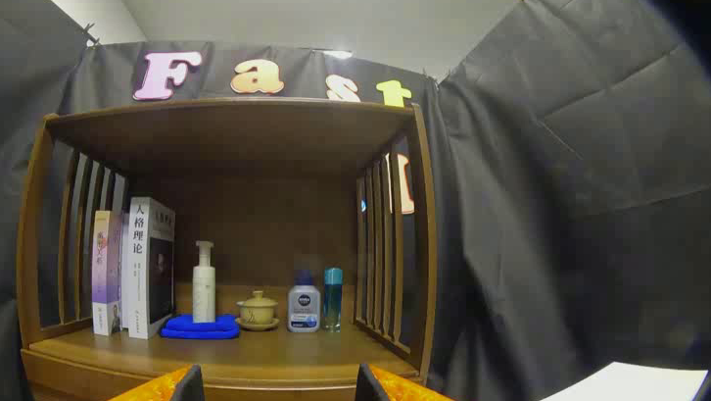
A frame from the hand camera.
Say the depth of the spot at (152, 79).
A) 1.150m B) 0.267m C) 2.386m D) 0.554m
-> A) 1.150m
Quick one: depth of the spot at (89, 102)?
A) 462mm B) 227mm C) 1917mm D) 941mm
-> D) 941mm
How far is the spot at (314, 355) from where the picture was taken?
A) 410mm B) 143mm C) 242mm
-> A) 410mm
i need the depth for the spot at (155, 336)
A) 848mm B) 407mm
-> B) 407mm
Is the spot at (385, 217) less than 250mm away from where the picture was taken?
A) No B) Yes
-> A) No
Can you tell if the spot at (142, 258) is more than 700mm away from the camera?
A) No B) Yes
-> A) No
